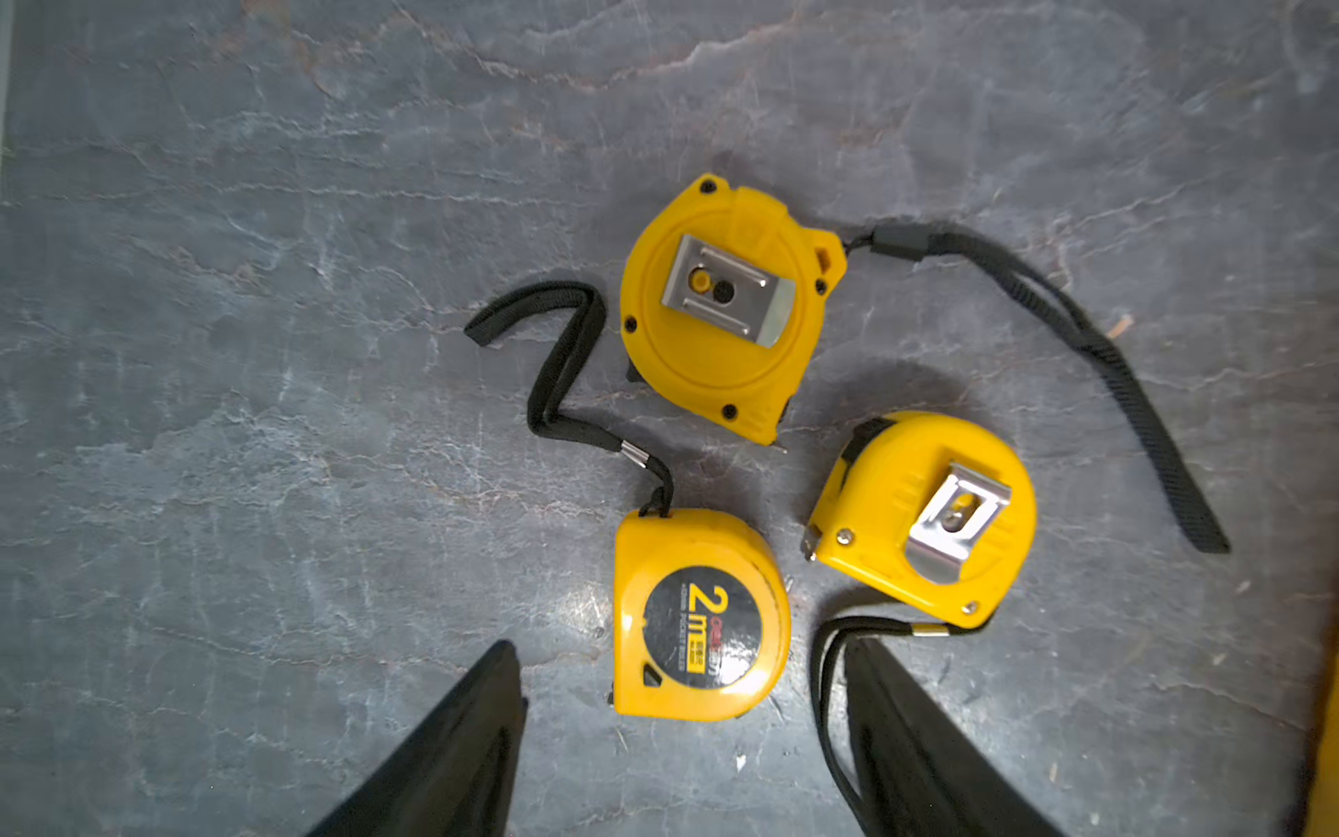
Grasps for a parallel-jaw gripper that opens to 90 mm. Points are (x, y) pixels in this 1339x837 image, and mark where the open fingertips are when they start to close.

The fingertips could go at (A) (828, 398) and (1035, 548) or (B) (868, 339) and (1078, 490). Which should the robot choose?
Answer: A

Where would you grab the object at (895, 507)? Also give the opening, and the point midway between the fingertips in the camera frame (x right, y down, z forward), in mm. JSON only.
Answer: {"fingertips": [[810, 432], [992, 627]], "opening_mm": 86, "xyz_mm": [75, 38, 154]}

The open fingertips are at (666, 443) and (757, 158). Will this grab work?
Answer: Yes

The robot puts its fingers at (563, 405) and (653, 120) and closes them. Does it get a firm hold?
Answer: No

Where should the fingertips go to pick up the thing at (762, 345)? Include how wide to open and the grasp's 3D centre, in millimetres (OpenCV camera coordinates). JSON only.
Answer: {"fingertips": [[603, 253], [836, 366]], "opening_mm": 81, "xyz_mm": [14, -28, 149]}

